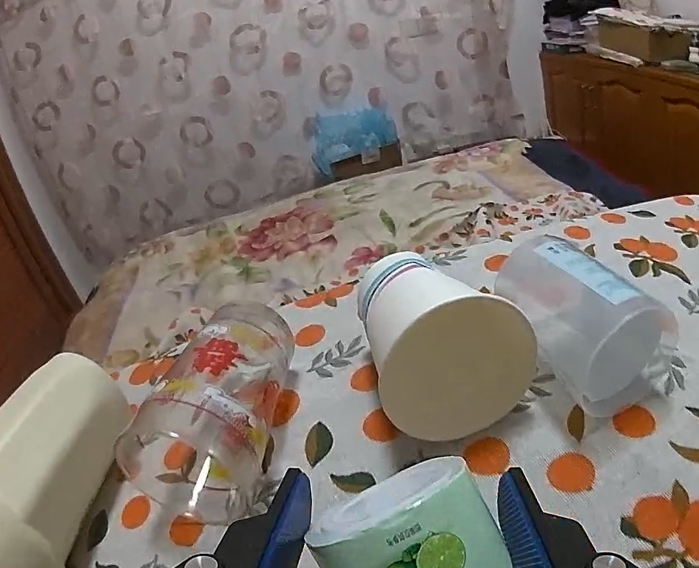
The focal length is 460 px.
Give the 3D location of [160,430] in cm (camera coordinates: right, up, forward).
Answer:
(-7.6, -5.4, 16.2)

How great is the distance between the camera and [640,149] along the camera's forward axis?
1.444 m

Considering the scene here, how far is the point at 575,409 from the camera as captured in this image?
0.187 m

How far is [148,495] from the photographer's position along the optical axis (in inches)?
8.33

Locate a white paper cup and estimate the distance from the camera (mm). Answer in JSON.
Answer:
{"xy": [444, 359], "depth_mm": 174}

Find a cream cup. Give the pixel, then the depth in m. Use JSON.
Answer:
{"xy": [30, 477], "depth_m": 0.163}

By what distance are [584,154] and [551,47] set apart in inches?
42.94

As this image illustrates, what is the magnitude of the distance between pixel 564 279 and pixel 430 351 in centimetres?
7.2

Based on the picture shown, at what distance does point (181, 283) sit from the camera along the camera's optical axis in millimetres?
1099

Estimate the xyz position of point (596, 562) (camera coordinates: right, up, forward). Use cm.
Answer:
(4.5, -5.0, 6.3)

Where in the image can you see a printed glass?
(215,410)

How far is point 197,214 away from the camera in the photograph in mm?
2079

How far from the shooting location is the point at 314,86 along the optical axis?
6.280 feet

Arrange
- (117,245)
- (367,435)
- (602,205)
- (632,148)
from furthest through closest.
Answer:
(117,245), (632,148), (602,205), (367,435)

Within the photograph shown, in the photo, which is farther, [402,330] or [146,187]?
[146,187]

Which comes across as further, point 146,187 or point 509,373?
point 146,187

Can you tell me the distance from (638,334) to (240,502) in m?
0.194

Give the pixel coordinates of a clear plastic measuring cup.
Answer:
[592,336]

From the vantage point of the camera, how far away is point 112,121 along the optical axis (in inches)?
70.53

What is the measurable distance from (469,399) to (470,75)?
2.083 meters

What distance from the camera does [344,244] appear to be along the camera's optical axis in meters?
1.043
